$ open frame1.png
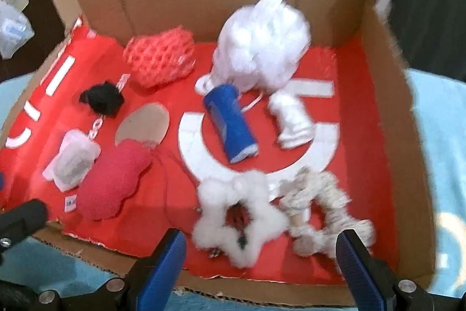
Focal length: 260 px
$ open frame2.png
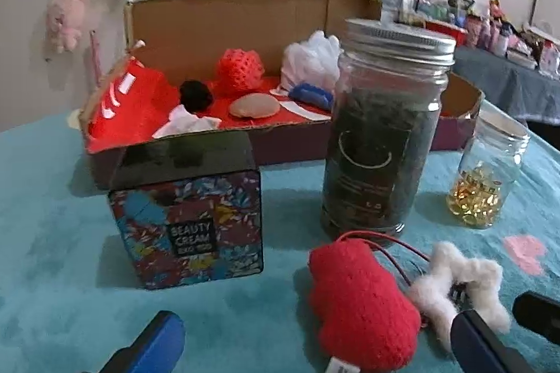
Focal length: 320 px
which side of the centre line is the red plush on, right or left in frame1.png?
left
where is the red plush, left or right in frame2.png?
right
